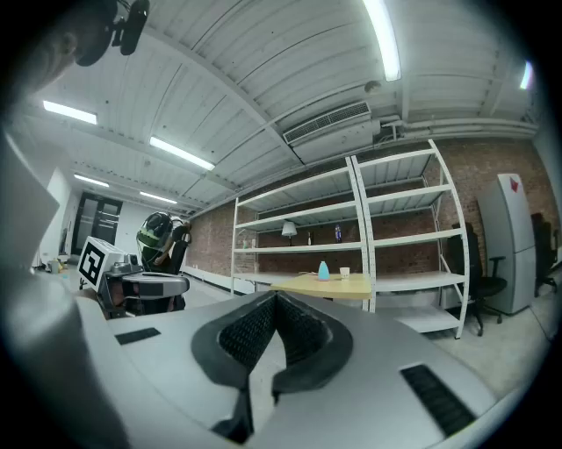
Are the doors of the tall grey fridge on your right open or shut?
They're shut.
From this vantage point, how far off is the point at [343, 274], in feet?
2.8 ft
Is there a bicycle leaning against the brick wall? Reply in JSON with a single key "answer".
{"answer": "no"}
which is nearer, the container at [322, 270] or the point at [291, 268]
the container at [322, 270]
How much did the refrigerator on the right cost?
I can't tell the refrigerator's price from what I see.
